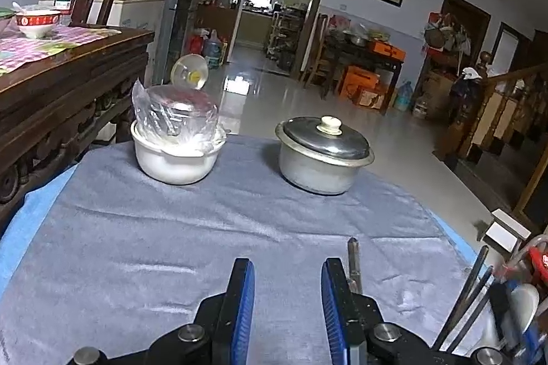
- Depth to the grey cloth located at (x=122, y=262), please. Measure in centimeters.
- 41.9cm
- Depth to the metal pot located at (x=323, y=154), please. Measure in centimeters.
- 66.9cm
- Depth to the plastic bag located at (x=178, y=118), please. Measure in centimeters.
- 55.2cm
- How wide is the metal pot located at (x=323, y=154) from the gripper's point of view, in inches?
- 7.9in
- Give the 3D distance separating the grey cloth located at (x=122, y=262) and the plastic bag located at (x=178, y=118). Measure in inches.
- 10.1in
